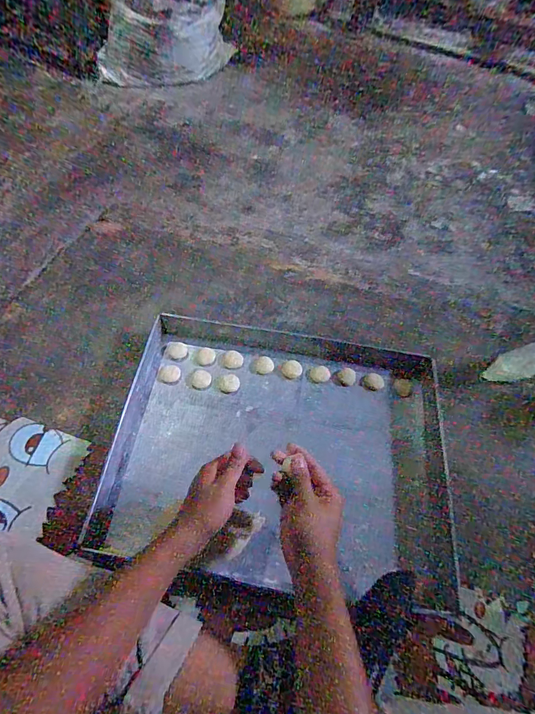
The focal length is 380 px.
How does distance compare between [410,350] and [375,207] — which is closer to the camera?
[410,350]

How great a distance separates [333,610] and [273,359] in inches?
16.87

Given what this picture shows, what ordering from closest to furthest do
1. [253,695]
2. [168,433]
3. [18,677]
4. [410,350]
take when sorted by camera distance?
[18,677]
[253,695]
[168,433]
[410,350]

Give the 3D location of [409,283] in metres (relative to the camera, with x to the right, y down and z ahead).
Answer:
(0.308, -0.154, 0.871)

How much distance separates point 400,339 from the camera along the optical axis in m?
0.768

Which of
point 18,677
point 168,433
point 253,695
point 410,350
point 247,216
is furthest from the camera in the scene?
point 247,216

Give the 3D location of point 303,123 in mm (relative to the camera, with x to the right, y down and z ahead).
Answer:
(98, -635, 1137)

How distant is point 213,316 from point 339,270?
315mm

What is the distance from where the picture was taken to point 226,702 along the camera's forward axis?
369 millimetres

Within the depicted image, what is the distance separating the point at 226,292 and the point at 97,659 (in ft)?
2.124

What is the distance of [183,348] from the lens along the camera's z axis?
72.6 centimetres

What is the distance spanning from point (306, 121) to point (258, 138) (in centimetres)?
13.8

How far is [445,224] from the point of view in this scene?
1019mm

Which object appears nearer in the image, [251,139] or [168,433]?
[168,433]

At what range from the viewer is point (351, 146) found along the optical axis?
110.5cm

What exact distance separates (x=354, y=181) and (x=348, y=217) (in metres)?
0.147

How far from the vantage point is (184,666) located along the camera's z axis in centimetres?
38.0

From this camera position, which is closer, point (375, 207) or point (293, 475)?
point (293, 475)

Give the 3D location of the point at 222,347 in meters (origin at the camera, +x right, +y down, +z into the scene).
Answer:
(-0.087, -0.014, 0.737)

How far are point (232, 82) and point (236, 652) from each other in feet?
4.522

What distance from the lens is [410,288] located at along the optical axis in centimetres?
85.9

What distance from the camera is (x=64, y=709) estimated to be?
326 mm

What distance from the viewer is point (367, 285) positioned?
2.854 ft
